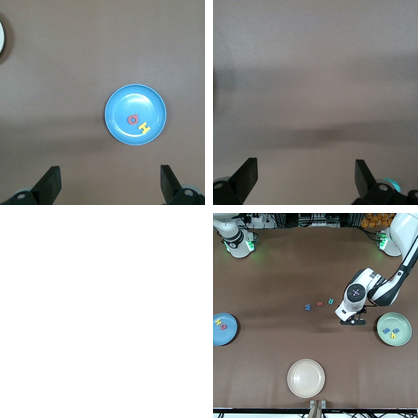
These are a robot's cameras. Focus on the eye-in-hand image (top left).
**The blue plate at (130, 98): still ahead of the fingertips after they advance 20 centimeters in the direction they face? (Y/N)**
Y

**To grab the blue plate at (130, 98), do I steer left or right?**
right

